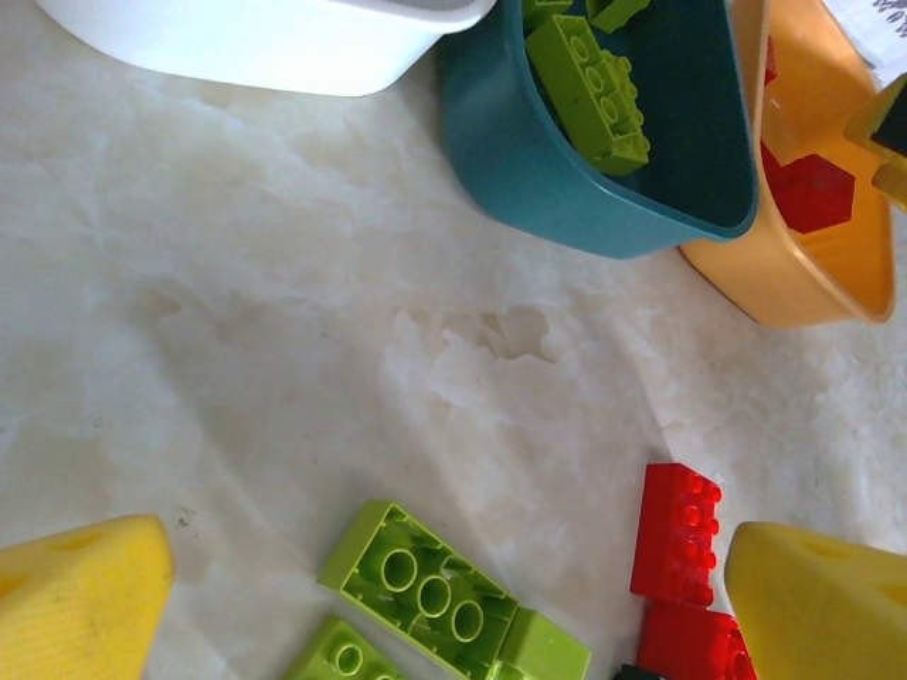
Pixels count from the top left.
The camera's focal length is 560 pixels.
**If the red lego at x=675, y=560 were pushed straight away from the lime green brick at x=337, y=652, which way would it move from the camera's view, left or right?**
Right

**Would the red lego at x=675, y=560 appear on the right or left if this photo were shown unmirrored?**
Right

